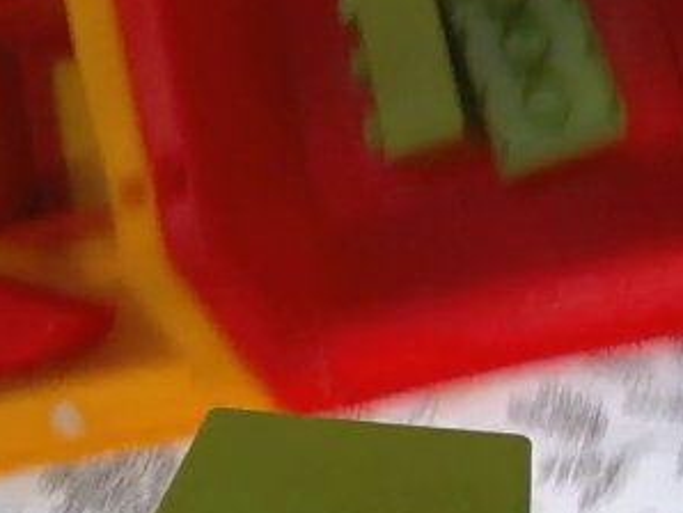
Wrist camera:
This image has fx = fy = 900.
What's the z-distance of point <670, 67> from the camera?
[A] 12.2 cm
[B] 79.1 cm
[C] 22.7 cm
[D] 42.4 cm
[C] 22.7 cm
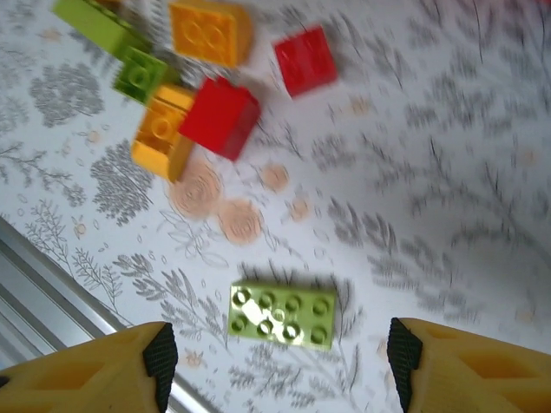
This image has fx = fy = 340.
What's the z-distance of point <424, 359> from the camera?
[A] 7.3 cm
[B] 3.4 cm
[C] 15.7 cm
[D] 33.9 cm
[A] 7.3 cm
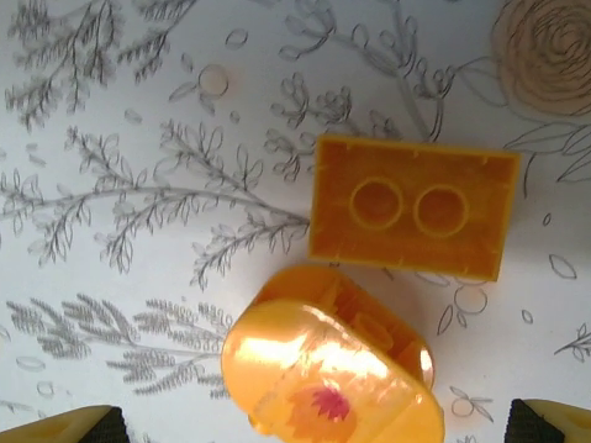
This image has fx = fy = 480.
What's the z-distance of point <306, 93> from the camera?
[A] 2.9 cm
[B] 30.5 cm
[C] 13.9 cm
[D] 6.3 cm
[C] 13.9 cm
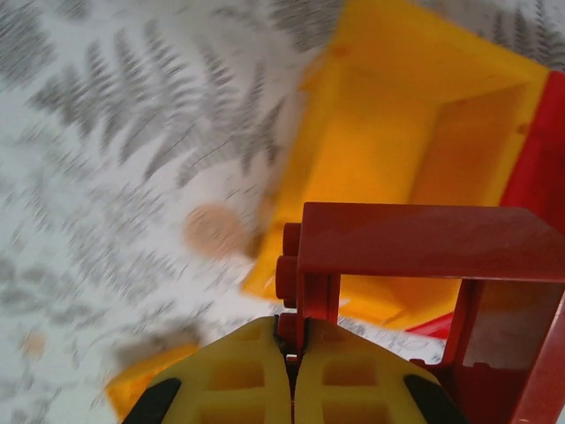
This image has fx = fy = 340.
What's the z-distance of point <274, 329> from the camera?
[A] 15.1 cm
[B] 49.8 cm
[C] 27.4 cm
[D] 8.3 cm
[D] 8.3 cm
